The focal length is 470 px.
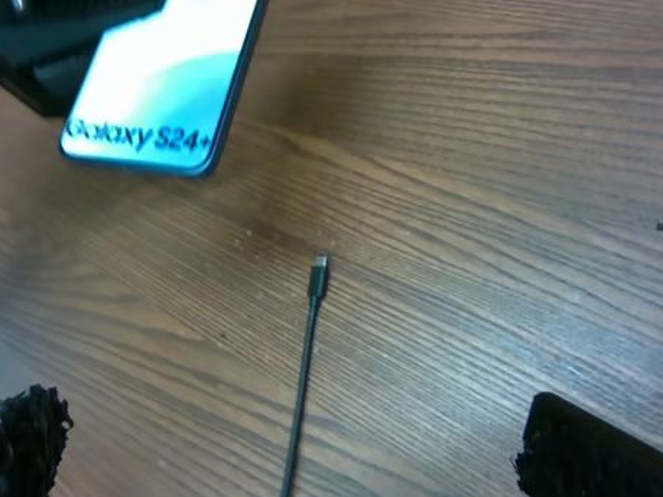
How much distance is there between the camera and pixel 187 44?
0.203m

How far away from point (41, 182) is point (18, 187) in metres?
0.032

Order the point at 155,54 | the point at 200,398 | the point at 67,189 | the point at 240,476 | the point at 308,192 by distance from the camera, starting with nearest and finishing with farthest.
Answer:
the point at 155,54 < the point at 240,476 < the point at 200,398 < the point at 308,192 < the point at 67,189

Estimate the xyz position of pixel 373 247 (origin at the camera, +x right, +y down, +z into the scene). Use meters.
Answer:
(0.026, -0.001, 0.302)

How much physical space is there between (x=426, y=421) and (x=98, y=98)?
23.2 cm

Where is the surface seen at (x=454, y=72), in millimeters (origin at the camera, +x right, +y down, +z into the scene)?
(84, -121, 327)

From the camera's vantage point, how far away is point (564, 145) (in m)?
0.286

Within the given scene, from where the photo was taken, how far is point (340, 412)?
0.902ft

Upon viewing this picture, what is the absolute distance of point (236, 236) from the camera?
339mm

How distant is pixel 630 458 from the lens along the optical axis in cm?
7.1

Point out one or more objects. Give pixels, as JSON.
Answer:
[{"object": "cable", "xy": [305, 363]}]

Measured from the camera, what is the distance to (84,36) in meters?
0.210

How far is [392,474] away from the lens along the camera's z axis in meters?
0.256

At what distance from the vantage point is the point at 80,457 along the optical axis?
321 millimetres

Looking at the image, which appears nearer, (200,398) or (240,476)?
(240,476)

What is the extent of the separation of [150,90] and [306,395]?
0.191m

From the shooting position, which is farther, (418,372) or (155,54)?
(418,372)

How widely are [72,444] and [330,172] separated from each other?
0.270 meters
